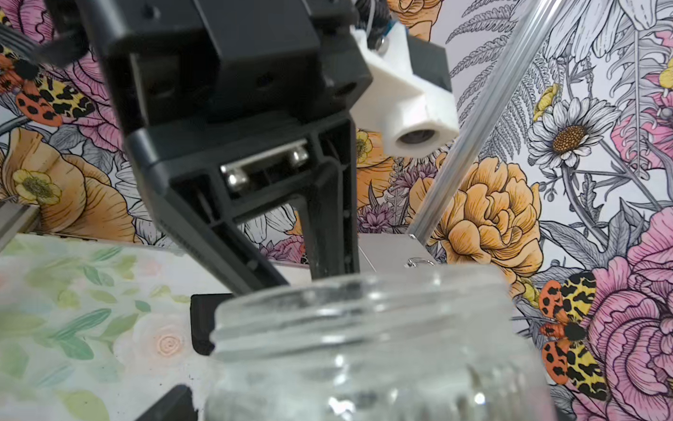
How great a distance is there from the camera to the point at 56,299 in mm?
433

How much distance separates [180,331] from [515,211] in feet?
1.830

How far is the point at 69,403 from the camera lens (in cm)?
35.1

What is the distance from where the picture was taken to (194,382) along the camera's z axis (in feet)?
1.345

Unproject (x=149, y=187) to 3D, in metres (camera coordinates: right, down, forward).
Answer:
(-0.051, -0.006, 0.090)

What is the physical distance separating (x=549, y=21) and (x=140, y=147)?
0.667 meters

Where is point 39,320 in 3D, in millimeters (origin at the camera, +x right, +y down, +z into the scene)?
(-360, 125, 405)

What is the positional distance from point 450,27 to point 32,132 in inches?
25.67

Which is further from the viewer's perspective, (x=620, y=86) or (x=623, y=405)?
(x=620, y=86)

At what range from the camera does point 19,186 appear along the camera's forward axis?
1.690ft

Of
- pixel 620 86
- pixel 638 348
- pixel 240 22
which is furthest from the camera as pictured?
pixel 620 86

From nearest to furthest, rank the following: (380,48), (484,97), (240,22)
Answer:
(240,22) < (380,48) < (484,97)

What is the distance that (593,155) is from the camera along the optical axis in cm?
44.0

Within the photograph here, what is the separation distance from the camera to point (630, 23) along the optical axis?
0.429 meters

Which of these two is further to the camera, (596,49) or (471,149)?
(471,149)

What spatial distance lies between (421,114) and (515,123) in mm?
512

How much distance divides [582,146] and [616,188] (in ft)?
0.257

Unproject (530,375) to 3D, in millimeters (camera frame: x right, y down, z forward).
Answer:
(39, 30, 61)

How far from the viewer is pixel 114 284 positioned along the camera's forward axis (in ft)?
1.566

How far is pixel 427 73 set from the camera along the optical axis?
15.9 cm

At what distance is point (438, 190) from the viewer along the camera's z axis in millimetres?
680

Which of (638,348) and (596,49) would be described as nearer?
(638,348)

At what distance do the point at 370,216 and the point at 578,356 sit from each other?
0.415m
